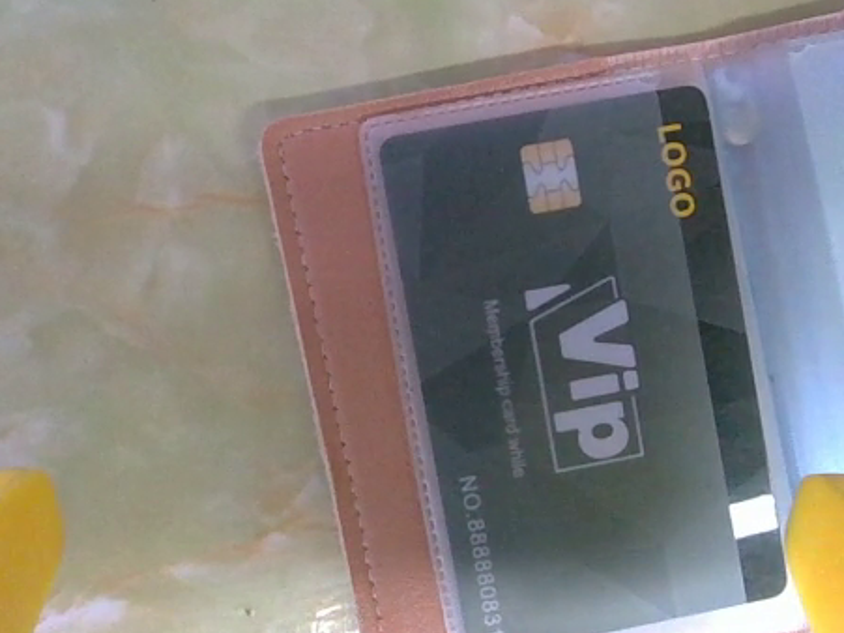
Q: Which way is the reddish-brown leather wallet seen at (x=317, y=403), left or right of the gripper jaws?
A: Left.
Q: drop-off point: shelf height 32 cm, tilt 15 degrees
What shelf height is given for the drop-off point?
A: The shelf height given for the drop-off point is 32 cm.
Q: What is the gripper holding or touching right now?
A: The gripper doesn't appear to be holding anything.
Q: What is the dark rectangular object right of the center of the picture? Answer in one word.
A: Card
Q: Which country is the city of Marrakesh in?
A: Marrakesh is in Morocco.
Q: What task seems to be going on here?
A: The gripper seems to be over an open holder on a table, perhaps to pick something up or put something in, but the exact task isn't clear.
